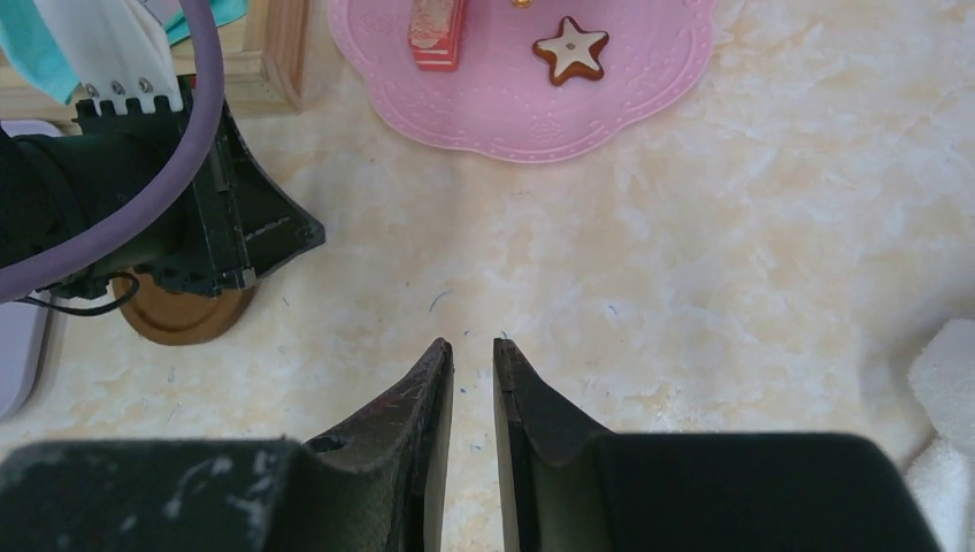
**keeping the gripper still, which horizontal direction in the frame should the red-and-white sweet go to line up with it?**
Right

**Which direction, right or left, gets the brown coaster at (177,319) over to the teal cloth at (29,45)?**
Left

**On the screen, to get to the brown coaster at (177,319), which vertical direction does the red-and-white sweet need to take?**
Down

